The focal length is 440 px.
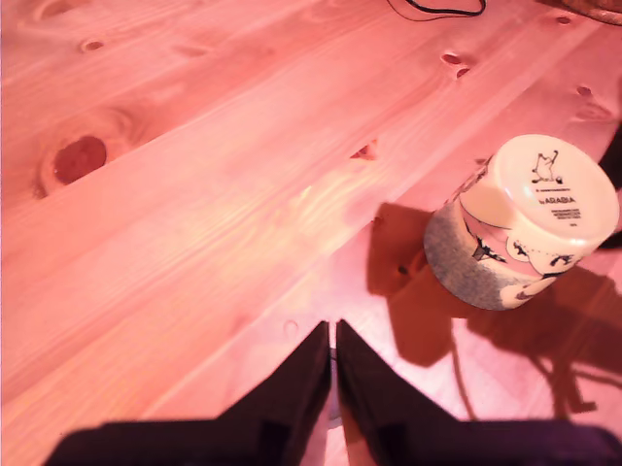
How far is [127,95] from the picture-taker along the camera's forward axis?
317 millimetres

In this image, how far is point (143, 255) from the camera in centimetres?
26.3

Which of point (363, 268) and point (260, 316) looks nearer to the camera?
point (260, 316)

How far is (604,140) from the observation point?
1.268ft

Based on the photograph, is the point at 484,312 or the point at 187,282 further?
the point at 484,312

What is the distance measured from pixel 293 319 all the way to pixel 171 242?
89 mm

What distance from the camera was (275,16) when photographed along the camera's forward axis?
387 millimetres

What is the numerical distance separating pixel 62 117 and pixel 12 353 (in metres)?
0.160

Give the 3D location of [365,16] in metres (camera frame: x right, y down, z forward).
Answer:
(0.041, -0.209, 0.409)

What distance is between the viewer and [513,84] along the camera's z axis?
15.73 inches

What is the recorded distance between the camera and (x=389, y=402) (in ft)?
0.277

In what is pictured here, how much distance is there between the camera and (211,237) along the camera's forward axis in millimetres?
276

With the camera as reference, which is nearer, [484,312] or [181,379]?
[181,379]

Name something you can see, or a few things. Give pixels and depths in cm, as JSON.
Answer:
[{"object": "cup", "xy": [525, 218], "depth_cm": 22.1}]

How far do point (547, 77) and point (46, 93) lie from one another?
0.420 meters

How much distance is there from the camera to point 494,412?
25.6 cm

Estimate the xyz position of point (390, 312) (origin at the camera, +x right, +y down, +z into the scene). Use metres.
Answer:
(0.043, 0.044, 0.274)

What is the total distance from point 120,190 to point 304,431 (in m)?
0.242
